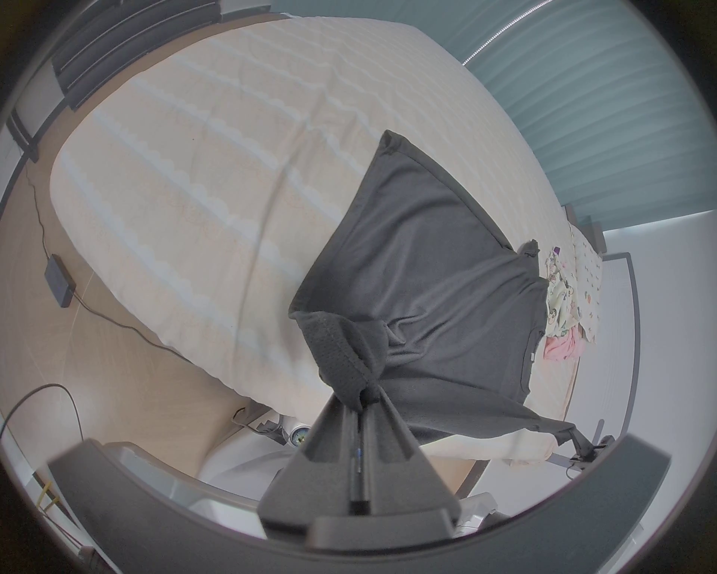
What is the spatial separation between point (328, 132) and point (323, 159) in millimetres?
48

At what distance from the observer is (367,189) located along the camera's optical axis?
225mm

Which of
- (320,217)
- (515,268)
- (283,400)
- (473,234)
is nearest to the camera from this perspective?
(283,400)

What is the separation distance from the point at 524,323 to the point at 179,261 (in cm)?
62.2

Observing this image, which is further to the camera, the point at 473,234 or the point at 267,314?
the point at 473,234

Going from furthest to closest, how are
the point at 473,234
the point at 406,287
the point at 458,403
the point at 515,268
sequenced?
1. the point at 515,268
2. the point at 473,234
3. the point at 458,403
4. the point at 406,287

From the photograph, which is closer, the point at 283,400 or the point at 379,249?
the point at 283,400

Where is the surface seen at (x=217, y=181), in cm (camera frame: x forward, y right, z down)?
(15.6, -14.3, -10.8)

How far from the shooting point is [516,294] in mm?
355

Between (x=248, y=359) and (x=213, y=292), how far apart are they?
70 mm

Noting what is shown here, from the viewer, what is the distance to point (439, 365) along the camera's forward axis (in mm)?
249

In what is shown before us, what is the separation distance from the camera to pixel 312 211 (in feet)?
0.646

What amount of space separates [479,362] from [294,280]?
1.047ft

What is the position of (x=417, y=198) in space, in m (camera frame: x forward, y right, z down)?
(0.251, 0.083, -0.123)

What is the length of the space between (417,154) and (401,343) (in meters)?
0.277

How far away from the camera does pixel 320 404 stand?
0.601 ft

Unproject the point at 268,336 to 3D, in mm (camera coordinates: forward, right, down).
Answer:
(169, -84, 46)

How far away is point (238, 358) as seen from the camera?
15.6cm

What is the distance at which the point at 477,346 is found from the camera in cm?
28.3

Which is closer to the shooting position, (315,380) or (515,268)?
(315,380)

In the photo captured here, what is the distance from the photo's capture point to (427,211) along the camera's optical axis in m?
0.259

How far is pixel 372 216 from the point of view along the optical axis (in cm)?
22.0

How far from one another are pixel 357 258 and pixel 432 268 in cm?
11.0
